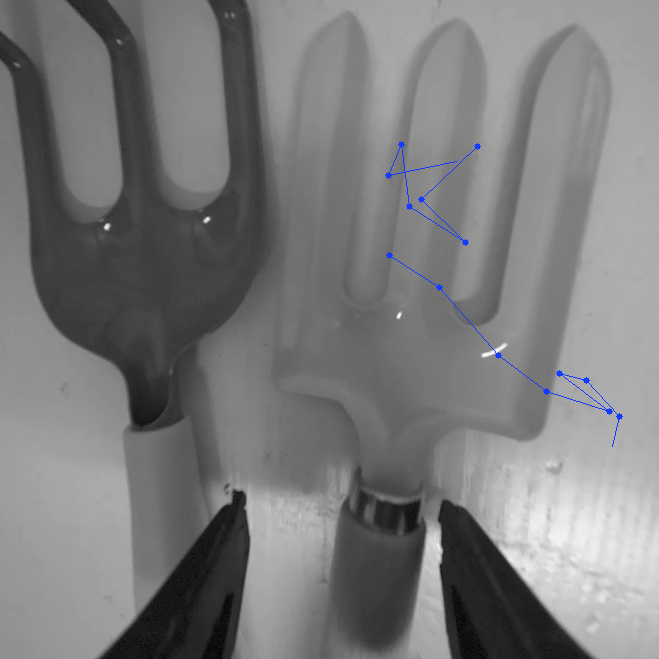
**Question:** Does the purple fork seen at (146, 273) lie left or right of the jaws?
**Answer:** Left.

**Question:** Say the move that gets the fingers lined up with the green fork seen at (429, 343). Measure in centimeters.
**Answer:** Right 2.2 cm, up 4.0 cm.

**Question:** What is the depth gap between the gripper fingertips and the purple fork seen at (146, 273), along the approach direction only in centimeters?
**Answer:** Around 3.3 cm.

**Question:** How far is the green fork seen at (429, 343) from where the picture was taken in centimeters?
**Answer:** Around 9.3 cm.

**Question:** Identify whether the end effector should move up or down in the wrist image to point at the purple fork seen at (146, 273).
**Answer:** Up.

